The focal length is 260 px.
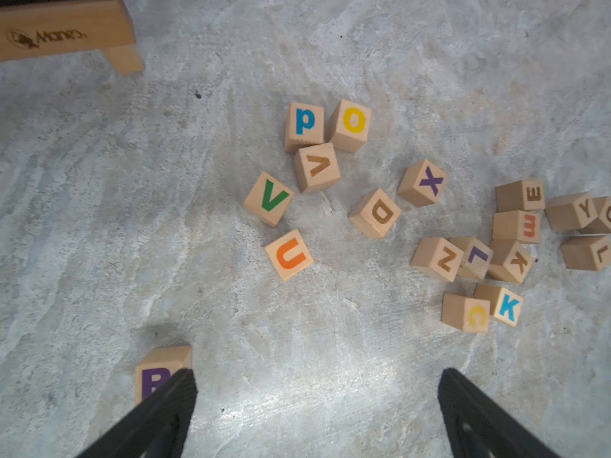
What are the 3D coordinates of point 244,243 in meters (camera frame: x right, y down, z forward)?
(-0.052, 0.012, 0.226)

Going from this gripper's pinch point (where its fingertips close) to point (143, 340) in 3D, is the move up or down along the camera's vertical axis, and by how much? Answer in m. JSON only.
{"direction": "down", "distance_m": 0.030}

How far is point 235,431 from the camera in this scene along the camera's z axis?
0.709 feet

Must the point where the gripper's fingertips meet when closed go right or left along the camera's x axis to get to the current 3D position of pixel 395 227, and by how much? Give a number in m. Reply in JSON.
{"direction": "right", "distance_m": 0.087}

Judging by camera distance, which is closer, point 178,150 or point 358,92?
point 178,150

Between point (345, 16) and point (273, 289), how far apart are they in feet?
0.85

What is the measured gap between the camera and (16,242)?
0.20 m

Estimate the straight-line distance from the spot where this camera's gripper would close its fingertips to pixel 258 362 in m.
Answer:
0.15

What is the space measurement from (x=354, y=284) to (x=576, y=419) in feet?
1.08

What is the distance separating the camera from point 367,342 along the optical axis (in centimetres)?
24.2

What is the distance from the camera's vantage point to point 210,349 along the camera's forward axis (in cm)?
21.6

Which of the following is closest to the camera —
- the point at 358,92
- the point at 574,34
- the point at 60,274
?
the point at 60,274

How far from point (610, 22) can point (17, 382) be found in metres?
0.73

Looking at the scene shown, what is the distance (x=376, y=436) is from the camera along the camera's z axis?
0.784ft

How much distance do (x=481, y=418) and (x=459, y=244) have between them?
8.38 inches

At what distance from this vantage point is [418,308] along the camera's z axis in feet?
0.83

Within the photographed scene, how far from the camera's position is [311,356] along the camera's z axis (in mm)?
231

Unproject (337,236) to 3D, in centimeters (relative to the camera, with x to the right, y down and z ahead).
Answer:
(3.1, 0.7, 24.2)

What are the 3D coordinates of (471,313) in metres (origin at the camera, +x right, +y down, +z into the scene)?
(0.157, 0.074, 0.232)

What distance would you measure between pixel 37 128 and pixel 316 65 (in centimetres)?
22.8

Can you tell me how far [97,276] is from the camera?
0.20 meters

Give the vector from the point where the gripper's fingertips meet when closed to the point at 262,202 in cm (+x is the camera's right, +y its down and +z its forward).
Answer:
(-3.8, -7.1, 10.7)

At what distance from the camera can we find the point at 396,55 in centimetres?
26.5

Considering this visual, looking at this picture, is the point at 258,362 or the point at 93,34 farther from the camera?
the point at 258,362

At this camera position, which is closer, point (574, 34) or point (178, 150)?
point (178, 150)

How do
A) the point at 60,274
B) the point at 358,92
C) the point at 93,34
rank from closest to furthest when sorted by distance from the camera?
the point at 93,34 < the point at 60,274 < the point at 358,92

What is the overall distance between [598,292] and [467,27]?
347 mm
